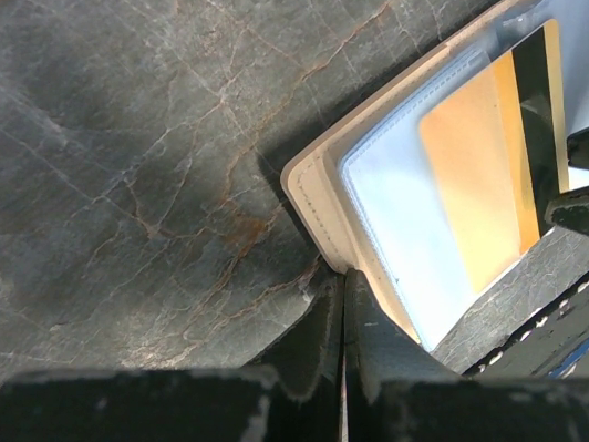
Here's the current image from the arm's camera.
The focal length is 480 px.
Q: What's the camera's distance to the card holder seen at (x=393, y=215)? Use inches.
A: 5.3 inches
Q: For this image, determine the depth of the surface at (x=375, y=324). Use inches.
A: 3.9 inches
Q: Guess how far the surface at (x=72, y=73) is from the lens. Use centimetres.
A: 9.4 centimetres
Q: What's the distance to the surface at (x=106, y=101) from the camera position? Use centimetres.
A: 9.9 centimetres
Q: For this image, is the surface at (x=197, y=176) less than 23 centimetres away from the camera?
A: yes
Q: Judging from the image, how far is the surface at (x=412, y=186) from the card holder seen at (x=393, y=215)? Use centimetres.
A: 1.0 centimetres
